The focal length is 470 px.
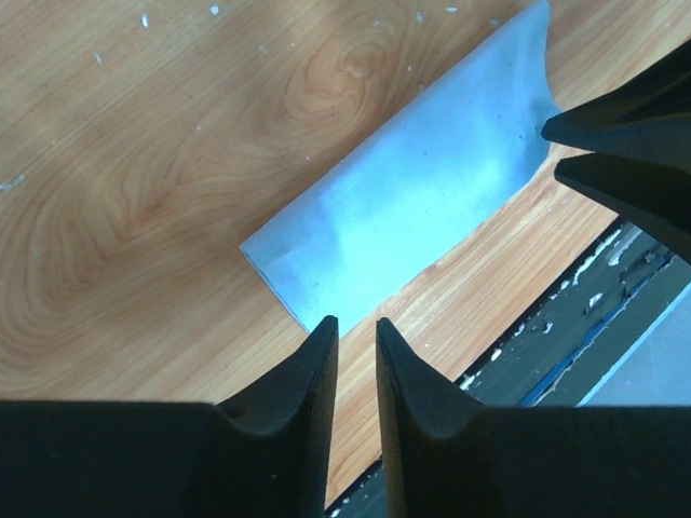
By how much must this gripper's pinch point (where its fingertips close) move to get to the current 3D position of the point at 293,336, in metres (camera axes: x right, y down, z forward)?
(-0.023, 0.010, 0.031)

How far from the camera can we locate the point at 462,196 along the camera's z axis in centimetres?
19.4

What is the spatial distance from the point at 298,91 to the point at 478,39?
2.94 inches

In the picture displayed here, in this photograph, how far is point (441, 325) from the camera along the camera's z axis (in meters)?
0.223

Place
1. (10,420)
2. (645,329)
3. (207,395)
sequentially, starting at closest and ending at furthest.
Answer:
(10,420) < (207,395) < (645,329)

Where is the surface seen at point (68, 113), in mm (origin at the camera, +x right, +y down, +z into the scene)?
(-69, -36, 117)

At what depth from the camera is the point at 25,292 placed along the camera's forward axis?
0.419ft

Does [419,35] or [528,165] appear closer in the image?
[419,35]

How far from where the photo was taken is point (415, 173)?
0.176m

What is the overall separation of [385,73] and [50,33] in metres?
0.096

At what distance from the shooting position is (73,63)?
0.114 m

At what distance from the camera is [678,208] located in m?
0.145

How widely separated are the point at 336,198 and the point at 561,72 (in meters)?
0.119

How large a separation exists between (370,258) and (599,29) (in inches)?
5.67

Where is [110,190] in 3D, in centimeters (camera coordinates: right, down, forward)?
(-6.4, -1.9, 12.9)

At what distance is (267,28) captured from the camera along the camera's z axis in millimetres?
133

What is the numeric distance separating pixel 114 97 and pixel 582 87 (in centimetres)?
19.3

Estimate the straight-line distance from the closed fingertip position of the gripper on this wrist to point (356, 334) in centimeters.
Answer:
4.9

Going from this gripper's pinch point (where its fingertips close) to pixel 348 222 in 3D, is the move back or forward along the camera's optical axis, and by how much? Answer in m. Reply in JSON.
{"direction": "forward", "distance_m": 0.021}

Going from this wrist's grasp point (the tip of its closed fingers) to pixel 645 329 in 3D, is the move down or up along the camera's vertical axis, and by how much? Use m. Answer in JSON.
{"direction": "down", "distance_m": 0.033}

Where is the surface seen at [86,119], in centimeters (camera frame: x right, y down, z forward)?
(-6.6, -3.6, 12.0)

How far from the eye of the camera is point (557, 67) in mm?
196

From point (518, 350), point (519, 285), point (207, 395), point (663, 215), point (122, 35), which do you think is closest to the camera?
point (122, 35)

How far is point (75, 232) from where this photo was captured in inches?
5.05

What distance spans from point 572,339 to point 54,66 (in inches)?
11.85

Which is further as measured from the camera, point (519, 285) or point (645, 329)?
point (645, 329)
